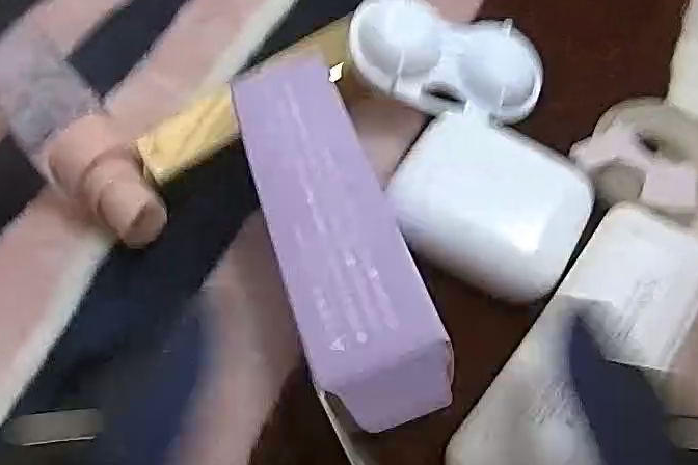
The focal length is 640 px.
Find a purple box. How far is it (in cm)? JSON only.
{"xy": [370, 327], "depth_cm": 11.0}
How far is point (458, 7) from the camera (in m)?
0.229
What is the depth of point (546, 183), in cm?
16.9
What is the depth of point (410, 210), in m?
0.167
